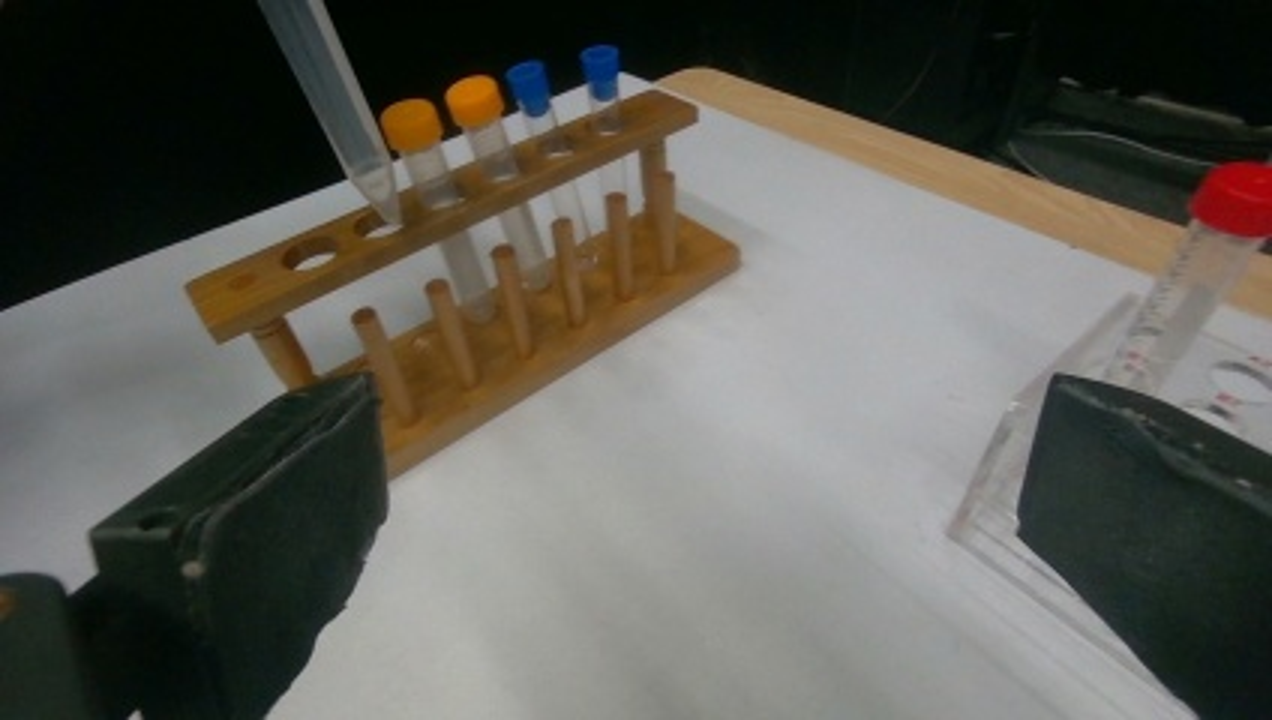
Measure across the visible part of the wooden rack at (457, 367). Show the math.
True size ≈ 19.4 cm
Edge pixels: (282, 383), (676, 214)
Size in the image = √((676 - 282)² + (383 - 214)²) = 429 px
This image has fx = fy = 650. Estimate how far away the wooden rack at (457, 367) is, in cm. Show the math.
Distance from the camera = focal length × true size / size in the image = 650 × 19.4 / 429 = 29.4 cm
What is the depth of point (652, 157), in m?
0.343
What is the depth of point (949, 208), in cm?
39.7
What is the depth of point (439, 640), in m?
0.227
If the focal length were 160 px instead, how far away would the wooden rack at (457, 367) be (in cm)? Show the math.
Distance from the camera = focal length × true size / size in the image = 160 × 19.4 / 429 = 7.2 cm
